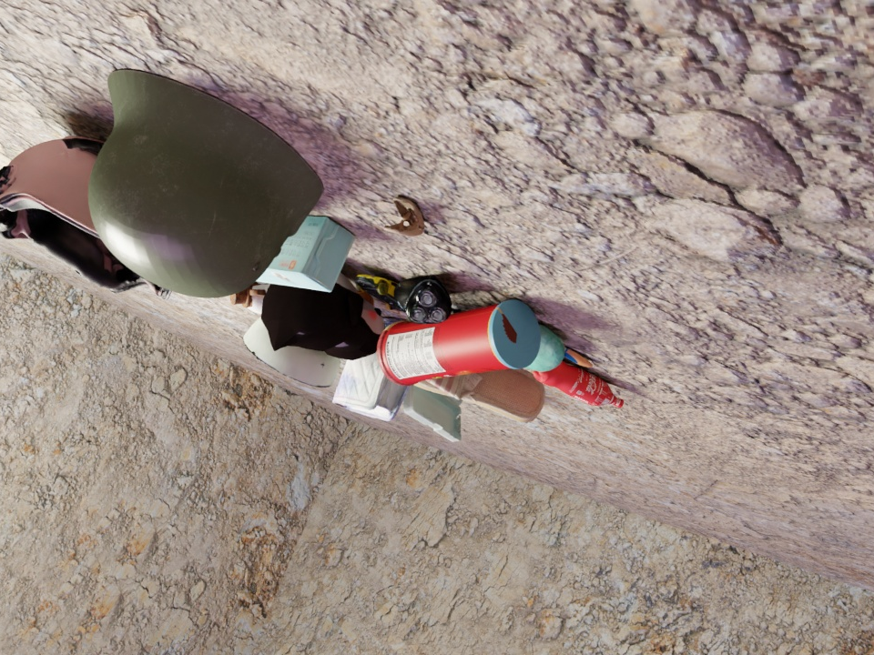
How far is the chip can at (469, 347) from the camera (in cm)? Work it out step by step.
Opposite edges: (379, 361), (540, 327)
Physical size parallel to the image plane ≈ 20.4 cm
Size in pixels = √((540 - 379)² + (361 - 327)²) = 165 px
Focal length ≈ 840 px
Depth = focal length · physical size / size in pixels = 840 · 20.4 / 165 = 103.9 cm
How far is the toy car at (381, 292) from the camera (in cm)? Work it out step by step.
Opposite edges: (356, 275), (402, 310)
Physical size parallel to the image plane ≈ 7.8 cm
Size in pixels = √((402 - 356)² + (310 - 275)²) = 58 px
Depth = focal length · physical size / size in pixels = 840 · 7.8 / 58 = 113.0 cm
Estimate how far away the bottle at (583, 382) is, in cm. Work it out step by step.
Opposite edges: (539, 371), (619, 408)
Physical size parallel to the image plane ≈ 12.5 cm
Size in pixels = √((619 - 539)² + (408 - 371)²) = 88 px
Depth = focal length · physical size / size in pixels = 840 · 12.5 / 88 = 119.3 cm
